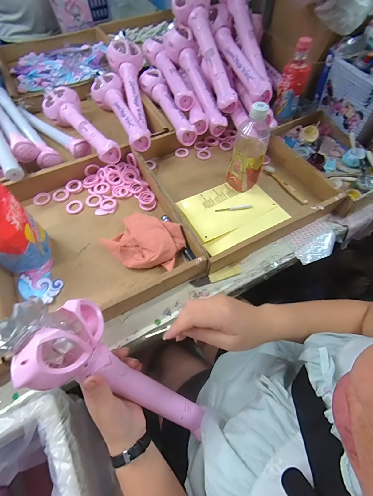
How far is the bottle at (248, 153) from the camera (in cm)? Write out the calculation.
Opposite edges: (261, 102), (239, 192)
Physical size ~ 20.0 cm
Size in pixels = sqrt((261 - 239)**2 + (192 - 102)**2) = 93 px
Focal length ~ 240 px
Depth = focal length * physical size / size in pixels = 240 * 20.0 / 93 = 51.6 cm
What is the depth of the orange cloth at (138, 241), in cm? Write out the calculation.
Opposite edges: (100, 241), (185, 241)
Physical size ~ 17.2 cm
Size in pixels = 185 - 100 = 85 px
Depth = focal length * physical size / size in pixels = 240 * 17.2 / 85 = 48.6 cm
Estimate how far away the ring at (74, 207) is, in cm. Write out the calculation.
Opposite edges: (65, 207), (84, 207)
Physical size ~ 4.2 cm
Size in pixels = 84 - 65 = 19 px
Depth = focal length * physical size / size in pixels = 240 * 4.2 / 19 = 53.1 cm
